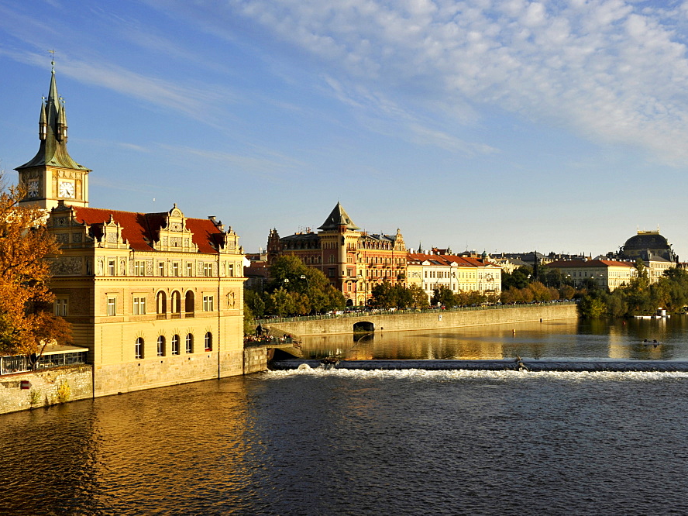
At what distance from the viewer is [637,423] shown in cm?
4391

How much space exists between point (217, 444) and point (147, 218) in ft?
81.0

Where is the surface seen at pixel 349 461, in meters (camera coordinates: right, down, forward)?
(0.27, 9.56, 36.87)

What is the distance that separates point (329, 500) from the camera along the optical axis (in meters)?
31.5

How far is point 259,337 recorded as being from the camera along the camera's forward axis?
76516 millimetres

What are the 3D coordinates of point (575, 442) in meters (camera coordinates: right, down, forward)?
(11.74, 9.38, 39.82)

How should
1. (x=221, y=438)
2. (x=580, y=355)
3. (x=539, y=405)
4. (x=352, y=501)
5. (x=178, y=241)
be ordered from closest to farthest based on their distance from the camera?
1. (x=352, y=501)
2. (x=221, y=438)
3. (x=539, y=405)
4. (x=178, y=241)
5. (x=580, y=355)

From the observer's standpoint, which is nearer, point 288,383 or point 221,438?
point 221,438

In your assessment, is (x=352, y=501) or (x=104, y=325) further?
(x=104, y=325)

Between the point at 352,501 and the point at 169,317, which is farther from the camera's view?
the point at 169,317

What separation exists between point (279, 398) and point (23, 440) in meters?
16.8

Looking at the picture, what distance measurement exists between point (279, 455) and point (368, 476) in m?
5.33

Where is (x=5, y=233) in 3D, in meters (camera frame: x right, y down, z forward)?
(-20.84, -1.50, 48.42)

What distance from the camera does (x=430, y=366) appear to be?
63580 mm

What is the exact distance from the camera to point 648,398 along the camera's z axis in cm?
5080

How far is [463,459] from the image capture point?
37020 mm

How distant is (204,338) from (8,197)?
1766cm

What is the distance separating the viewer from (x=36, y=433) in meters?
41.1

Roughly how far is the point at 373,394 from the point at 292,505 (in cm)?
2224

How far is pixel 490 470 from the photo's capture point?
35.2 meters

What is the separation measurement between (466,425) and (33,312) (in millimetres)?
28767

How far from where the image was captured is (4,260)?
157 feet

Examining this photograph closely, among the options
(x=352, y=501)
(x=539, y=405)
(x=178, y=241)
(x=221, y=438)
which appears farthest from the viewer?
(x=178, y=241)
